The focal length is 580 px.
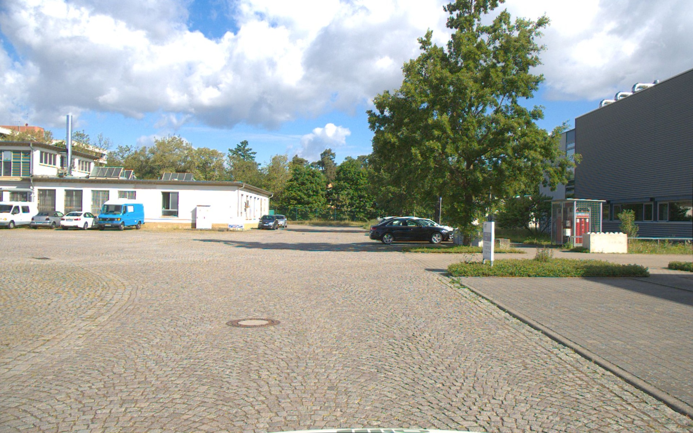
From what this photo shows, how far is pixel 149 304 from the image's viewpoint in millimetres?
10469

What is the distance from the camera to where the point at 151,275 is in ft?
51.5

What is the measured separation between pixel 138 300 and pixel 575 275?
10682mm

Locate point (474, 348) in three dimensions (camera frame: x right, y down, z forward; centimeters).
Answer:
(148, 156, 704)

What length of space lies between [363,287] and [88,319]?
5840 mm

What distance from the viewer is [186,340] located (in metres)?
7.33

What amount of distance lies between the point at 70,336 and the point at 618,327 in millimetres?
7455

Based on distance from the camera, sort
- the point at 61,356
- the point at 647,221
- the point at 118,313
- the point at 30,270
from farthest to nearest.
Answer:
the point at 647,221
the point at 30,270
the point at 118,313
the point at 61,356

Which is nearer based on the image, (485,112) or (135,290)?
(135,290)

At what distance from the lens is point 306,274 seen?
15.8m

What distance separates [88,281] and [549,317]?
10797mm

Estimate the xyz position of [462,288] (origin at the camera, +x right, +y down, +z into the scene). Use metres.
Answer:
(2.44, 1.59, 12.87)

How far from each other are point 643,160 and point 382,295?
92.7 feet

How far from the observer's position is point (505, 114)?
25.6 metres

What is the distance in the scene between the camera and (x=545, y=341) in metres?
7.45

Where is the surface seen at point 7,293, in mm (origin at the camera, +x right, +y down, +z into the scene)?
(-6868, 1523, 11621)

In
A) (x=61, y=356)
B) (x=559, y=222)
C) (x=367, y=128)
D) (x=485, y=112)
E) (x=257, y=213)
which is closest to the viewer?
(x=61, y=356)

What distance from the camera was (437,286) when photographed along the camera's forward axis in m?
13.2

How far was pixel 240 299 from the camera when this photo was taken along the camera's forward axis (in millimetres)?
11083

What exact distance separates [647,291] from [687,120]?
70.9ft

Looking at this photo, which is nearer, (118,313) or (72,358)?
(72,358)

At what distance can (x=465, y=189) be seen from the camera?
26514mm

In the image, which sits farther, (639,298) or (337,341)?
(639,298)
